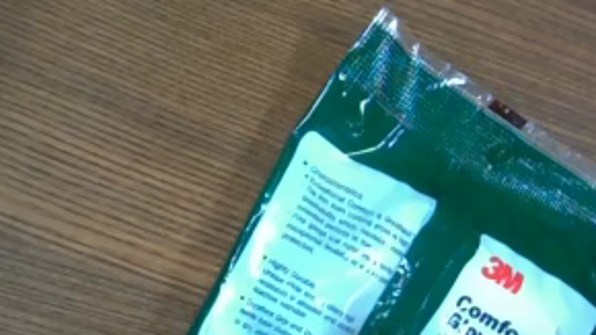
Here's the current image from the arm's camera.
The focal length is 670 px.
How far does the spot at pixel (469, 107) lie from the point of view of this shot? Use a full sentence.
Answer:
The camera sees the spot at pixel (469, 107) at a depth of 0.249 m.
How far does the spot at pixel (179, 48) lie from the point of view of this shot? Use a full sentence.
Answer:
The camera sees the spot at pixel (179, 48) at a depth of 0.230 m.
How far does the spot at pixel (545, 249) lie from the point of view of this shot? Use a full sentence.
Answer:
The camera sees the spot at pixel (545, 249) at a depth of 0.256 m.
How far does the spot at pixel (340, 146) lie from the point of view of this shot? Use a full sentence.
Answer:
The camera sees the spot at pixel (340, 146) at a depth of 0.233 m.
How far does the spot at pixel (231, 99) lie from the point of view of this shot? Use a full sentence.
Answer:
The camera sees the spot at pixel (231, 99) at a depth of 0.235 m.
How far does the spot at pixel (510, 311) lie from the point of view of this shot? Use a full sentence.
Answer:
The camera sees the spot at pixel (510, 311) at a depth of 0.248 m.
